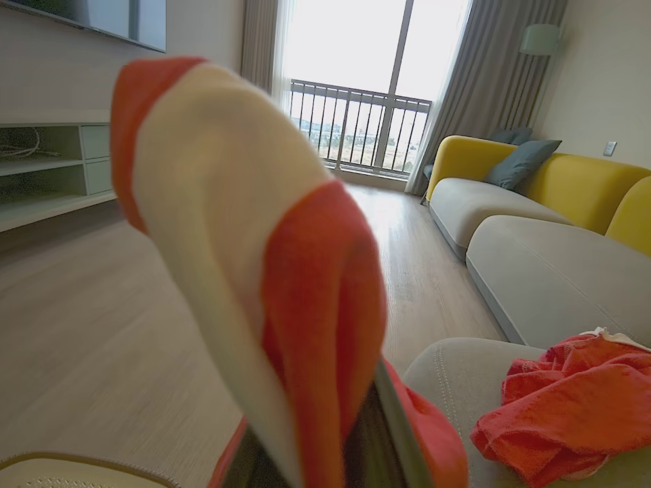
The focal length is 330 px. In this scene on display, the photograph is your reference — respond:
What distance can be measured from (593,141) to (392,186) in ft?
6.031

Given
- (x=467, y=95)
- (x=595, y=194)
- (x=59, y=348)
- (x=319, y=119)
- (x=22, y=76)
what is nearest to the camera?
(x=59, y=348)

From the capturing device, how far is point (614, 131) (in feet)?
6.649

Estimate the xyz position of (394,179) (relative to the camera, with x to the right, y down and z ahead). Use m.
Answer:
(0.758, -0.711, 3.696)

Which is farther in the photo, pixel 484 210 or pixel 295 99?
pixel 295 99

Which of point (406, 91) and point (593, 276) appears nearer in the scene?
point (593, 276)

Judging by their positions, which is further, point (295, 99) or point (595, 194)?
point (295, 99)

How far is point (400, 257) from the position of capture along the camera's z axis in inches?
71.58

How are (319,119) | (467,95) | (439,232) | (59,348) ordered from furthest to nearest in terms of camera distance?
(319,119), (467,95), (439,232), (59,348)

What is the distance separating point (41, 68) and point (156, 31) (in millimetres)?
789

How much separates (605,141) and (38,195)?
310.9 cm

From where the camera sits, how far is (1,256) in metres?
1.266

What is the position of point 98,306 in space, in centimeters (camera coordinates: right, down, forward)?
(-72.6, 20.1, 106.6)

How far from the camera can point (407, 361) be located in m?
1.016

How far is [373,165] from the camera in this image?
12.921ft

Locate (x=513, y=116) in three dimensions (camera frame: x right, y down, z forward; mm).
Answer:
(1881, -1275, 3328)

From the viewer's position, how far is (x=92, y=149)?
4.727 ft

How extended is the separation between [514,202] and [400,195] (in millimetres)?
1658

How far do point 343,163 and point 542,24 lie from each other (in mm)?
2302

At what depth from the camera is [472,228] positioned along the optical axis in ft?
5.684

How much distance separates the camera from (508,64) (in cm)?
319.5

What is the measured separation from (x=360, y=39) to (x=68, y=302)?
3.719m

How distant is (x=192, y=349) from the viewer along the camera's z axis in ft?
3.089
